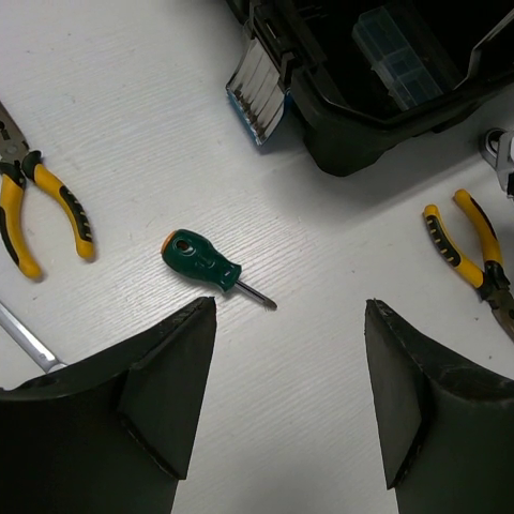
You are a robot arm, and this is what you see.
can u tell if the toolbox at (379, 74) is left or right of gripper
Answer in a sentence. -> Compared with the jaws, the toolbox at (379, 74) is off to the right.
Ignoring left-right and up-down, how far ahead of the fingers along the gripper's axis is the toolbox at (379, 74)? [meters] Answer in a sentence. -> Measured along the approach axis, the fingertips are short of the toolbox at (379, 74) by 0.315 m.
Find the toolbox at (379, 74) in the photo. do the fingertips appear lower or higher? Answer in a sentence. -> In the photo, the fingertips appear lower than the toolbox at (379, 74).
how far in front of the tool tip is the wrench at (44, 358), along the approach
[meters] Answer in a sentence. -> In the pointing direction, the distance still to close between the jaws and the wrench at (44, 358) is 0.053 m.
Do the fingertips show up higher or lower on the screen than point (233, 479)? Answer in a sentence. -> The fingertips are higher in the image.
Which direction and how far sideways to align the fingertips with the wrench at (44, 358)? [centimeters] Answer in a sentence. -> The left-right offset of the wrench at (44, 358) with respect to the end effector is 18.2 cm to the left.
